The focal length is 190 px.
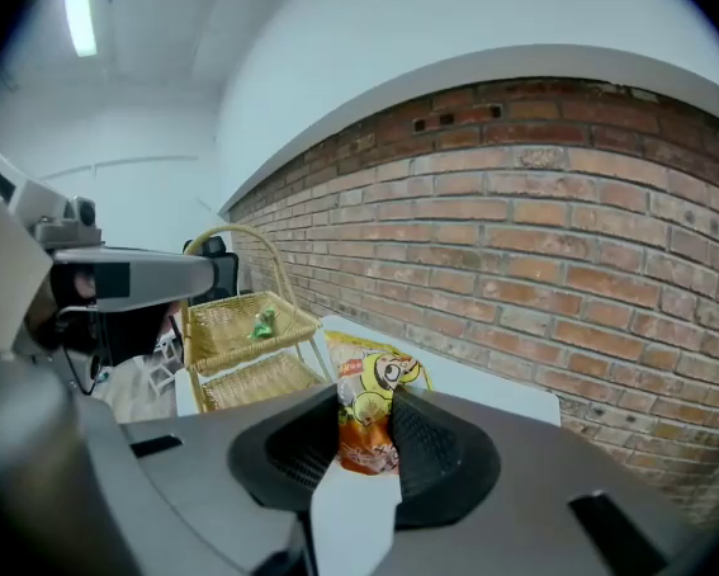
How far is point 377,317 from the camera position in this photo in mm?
647

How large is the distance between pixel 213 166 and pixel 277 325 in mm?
2630

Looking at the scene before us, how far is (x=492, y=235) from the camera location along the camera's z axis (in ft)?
1.190

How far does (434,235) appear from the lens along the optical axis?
1.507 feet

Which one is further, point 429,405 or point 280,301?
point 280,301

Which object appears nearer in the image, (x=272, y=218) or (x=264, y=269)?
(x=272, y=218)

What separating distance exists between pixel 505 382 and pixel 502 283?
9.65 inches

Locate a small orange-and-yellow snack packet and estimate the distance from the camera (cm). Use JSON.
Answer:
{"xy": [369, 412], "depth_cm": 8.9}

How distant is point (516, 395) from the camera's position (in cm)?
32.3

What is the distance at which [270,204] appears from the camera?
1.080 m

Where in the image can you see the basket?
(251, 326)

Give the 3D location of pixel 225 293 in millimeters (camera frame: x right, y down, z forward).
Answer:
(-1082, 38, 1381)

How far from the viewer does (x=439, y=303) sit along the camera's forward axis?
483 millimetres

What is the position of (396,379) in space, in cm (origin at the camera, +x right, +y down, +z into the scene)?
(2.0, 5.0, 9.7)

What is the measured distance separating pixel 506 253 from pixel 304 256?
2.626 feet

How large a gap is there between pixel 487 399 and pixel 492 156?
533 mm

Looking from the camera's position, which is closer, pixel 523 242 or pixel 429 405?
pixel 429 405

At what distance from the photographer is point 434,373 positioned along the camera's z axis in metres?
0.433

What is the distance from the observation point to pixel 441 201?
1.397ft
